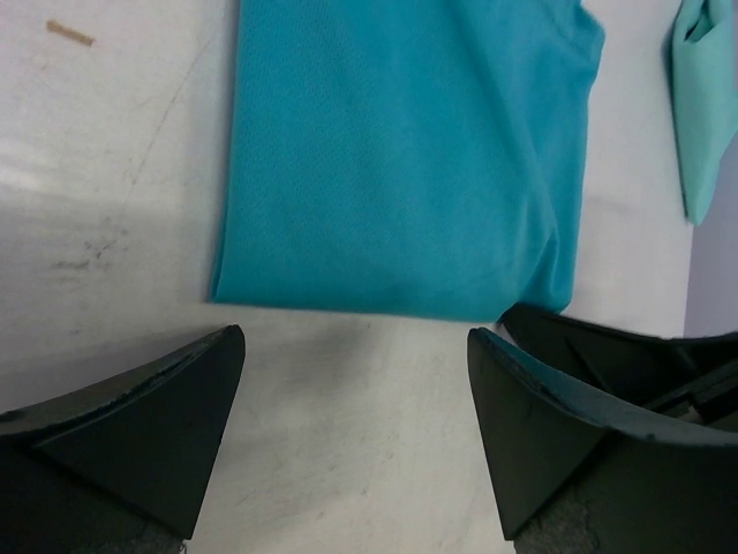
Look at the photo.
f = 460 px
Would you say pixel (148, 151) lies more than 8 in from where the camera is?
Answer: No.
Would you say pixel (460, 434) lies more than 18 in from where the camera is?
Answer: No.
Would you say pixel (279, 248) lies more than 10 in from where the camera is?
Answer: No.
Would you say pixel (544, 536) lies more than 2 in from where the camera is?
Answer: Yes.
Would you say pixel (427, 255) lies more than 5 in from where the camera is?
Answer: Yes.
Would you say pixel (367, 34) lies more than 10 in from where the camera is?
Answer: No.
